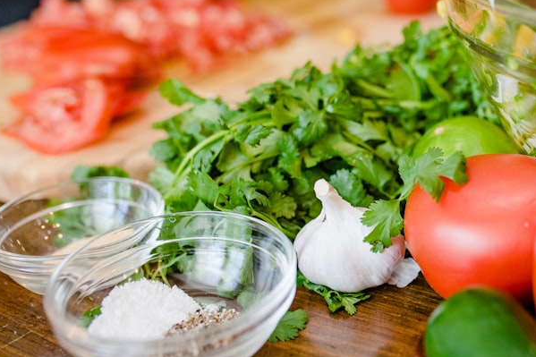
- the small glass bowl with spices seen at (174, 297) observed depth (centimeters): 44
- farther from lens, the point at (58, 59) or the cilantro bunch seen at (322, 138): point at (58, 59)
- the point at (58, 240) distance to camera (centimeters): 51
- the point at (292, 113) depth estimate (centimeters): 49
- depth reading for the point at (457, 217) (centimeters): 42
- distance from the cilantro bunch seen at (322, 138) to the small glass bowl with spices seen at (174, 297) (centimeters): 10
